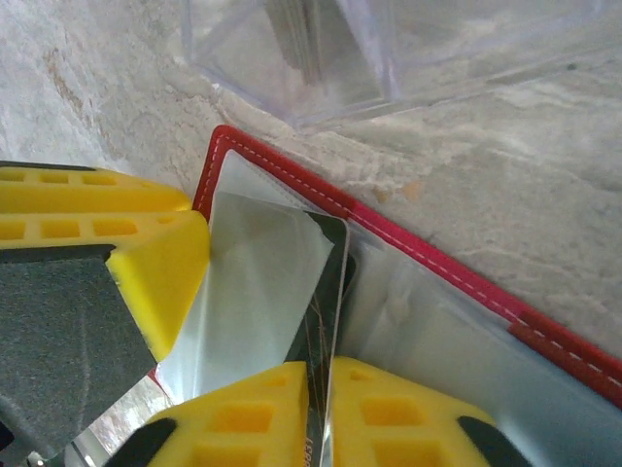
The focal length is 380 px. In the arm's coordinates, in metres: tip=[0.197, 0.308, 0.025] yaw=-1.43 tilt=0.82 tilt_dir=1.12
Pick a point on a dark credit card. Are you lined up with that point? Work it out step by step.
Dark credit card: at (326, 282)
Going straight down, the gripper lands at: (316, 377)
Error right in the picture ≈ 0.002 m
Error up in the picture ≈ 0.024 m
Picture right, in the arm's axes = (cos(yaw), sin(yaw)) = (cos(-1.43), sin(-1.43)) = (0.140, -0.990)
Picture up, in the arm's axes = (-sin(yaw), cos(yaw)) = (0.990, 0.140)
Move = error right × picture right + error up × picture up = 0.002 × (0.140, -0.990) + 0.024 × (0.990, 0.140) = (0.024, 0.001) m
Goal = tip + move = (0.197, 0.308) + (0.024, 0.001) = (0.221, 0.309) m
Distance to move = √(0.024² + 0.001²) = 0.024 m
Lined up (within 0.02 m)? 0.024 ≥ 0.02, so no
